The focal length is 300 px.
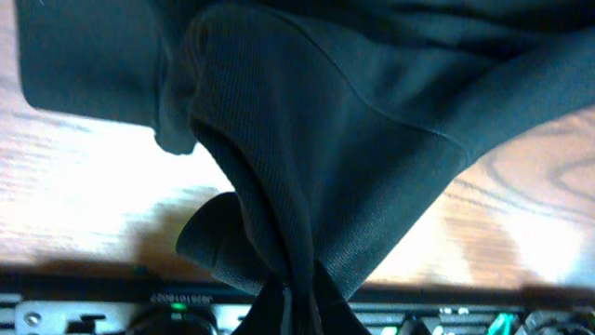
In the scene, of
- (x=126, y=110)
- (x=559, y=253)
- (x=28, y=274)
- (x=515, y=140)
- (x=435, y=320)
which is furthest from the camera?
(x=559, y=253)

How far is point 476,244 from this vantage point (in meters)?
0.327

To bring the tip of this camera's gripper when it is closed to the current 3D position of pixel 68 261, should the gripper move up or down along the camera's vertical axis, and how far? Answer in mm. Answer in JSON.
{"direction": "down", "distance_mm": 36}

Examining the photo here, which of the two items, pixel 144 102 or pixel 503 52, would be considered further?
pixel 503 52

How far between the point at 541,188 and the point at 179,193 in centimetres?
35.6

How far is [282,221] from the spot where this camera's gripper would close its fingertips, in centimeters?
1.9

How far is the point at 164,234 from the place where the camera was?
0.231m

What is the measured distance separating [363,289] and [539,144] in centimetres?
22.3

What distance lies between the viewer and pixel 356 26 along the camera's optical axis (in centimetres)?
20.4

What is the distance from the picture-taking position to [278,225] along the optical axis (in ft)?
0.345

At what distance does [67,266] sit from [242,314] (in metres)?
0.136

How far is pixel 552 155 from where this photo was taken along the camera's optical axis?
299mm

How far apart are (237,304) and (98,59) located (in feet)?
0.645

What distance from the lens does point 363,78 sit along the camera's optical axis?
214 mm

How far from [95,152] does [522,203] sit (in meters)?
0.392

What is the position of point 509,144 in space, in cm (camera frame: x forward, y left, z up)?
(27.9, -19.5, 2.2)

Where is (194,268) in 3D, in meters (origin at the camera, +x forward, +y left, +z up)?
(0.251, 0.087, -0.084)

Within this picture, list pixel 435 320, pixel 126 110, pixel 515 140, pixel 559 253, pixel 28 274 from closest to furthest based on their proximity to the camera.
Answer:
1. pixel 126 110
2. pixel 28 274
3. pixel 515 140
4. pixel 435 320
5. pixel 559 253

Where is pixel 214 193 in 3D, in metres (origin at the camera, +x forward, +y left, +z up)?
(0.227, 0.064, -0.019)

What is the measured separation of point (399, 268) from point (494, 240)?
4.56 inches

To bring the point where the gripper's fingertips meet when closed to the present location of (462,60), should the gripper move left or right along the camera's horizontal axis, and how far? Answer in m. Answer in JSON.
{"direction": "right", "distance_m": 0.127}

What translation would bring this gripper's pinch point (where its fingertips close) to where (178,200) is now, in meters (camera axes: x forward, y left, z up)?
(0.127, 0.089, 0.010)

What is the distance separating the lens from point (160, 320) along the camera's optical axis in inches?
8.54

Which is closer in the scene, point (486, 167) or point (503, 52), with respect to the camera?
point (503, 52)

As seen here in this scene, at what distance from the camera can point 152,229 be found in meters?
0.227

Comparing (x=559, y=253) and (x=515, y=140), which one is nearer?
(x=515, y=140)

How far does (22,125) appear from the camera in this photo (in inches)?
7.04
